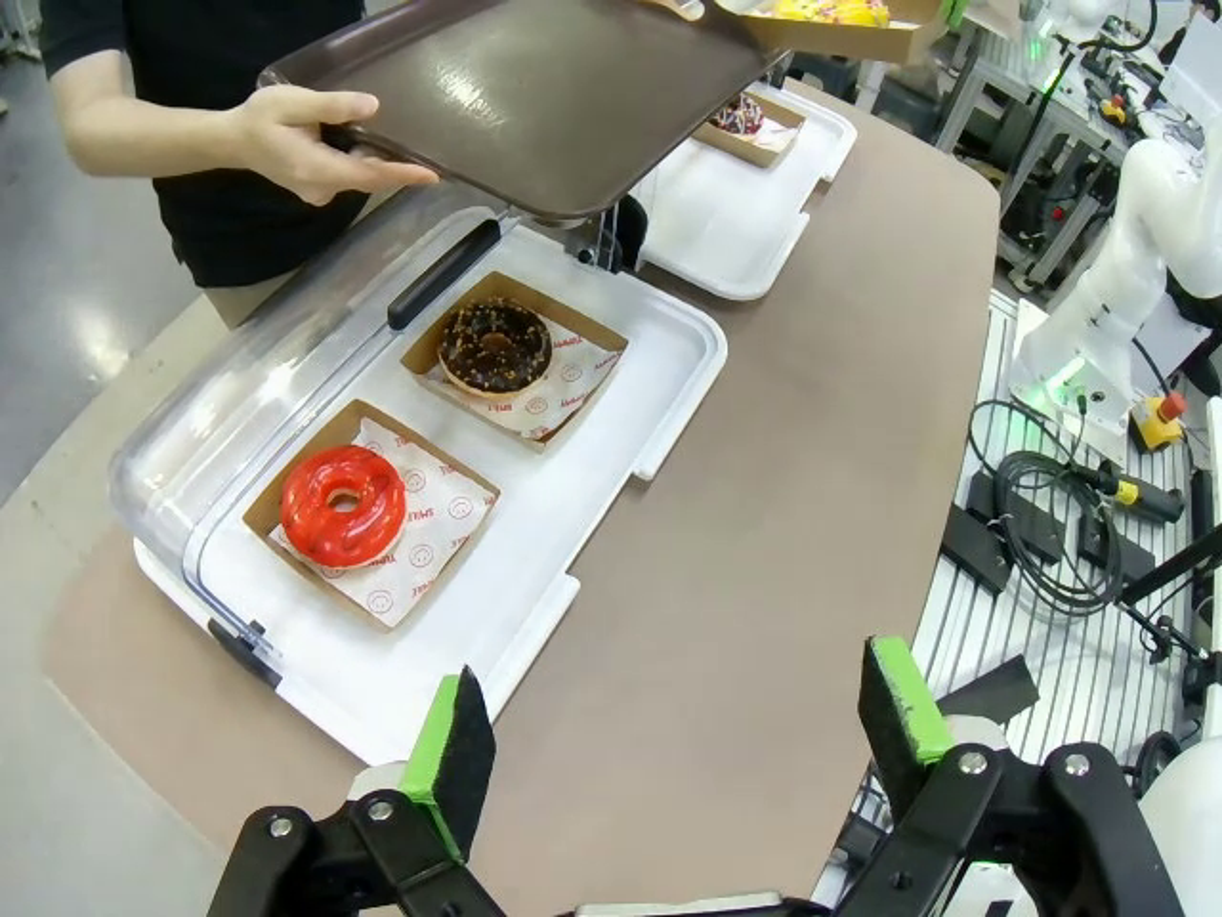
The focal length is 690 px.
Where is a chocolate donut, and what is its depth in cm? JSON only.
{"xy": [493, 352], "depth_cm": 54.7}
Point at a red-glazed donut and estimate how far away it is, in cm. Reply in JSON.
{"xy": [333, 535], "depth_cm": 44.1}
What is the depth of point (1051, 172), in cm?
214.3
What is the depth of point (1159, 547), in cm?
76.7
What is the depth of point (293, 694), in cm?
39.9
